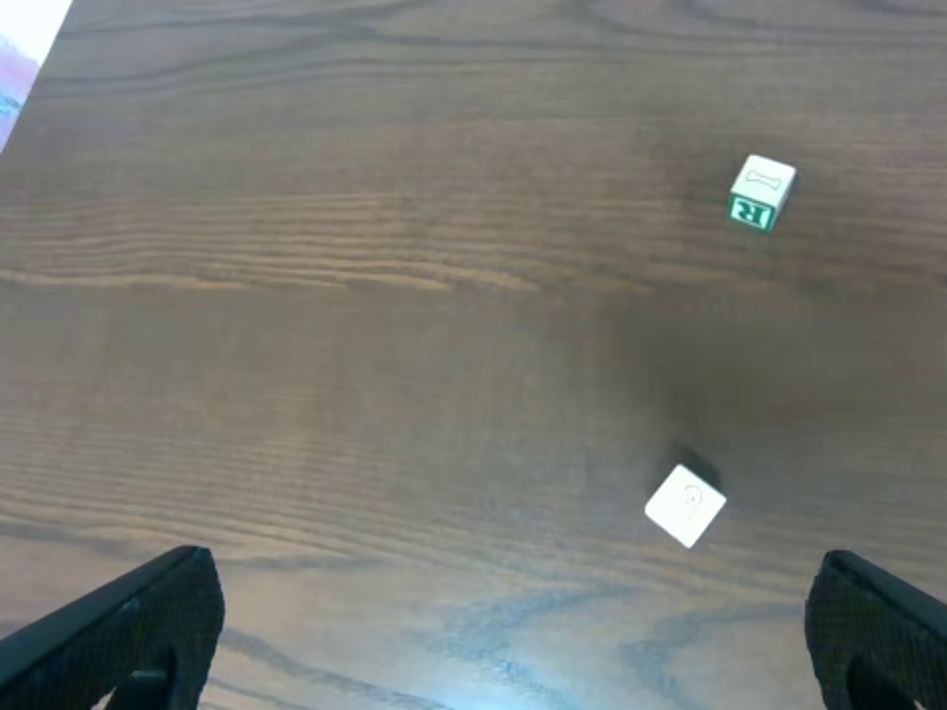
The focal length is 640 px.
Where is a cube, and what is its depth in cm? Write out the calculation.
Position in the image: (764, 184)
Opposite edges: (748, 223), (771, 160)
Size in pixels = sqrt((771 - 748)**2 + (223 - 160)**2) = 67 px
Actual size ~ 3.9 cm
Distance = focal length * actual size / size in pixels = 640 * 3.9 / 67 = 37.3 cm
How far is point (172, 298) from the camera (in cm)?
48.1
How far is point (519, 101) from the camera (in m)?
0.485
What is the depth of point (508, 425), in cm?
39.5
